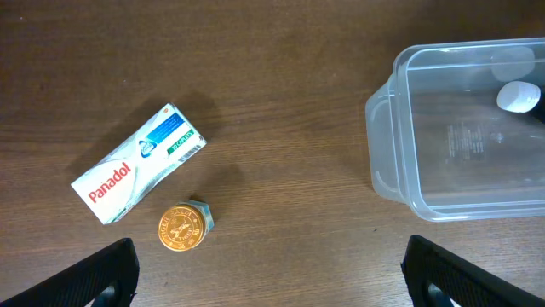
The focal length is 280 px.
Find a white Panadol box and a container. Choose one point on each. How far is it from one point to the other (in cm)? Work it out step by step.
White Panadol box: pixel (114, 184), depth ≈ 25.4 cm
Container: pixel (456, 149), depth ≈ 30.4 cm
Offset across the image ≈ 35.2 cm
Depth offset = 30.4 − 25.4 = 5.0 cm
Total distance = √(offset across the image² + depth offset²) = √(35.2² + 5.0²) = 35.6 cm
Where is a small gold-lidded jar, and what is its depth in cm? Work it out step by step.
Position in the image: (186, 224)
Edges: (170, 209), (201, 240)
Apparent size = √((201 − 170)² + (240 − 209)²) = 44 px
Real size ≈ 3.8 cm
Distance = focal length × real size / apparent size = 280 × 3.8 / 44 = 24.2 cm
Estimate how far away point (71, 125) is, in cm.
29.0
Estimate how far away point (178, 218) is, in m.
0.235
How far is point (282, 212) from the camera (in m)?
0.290
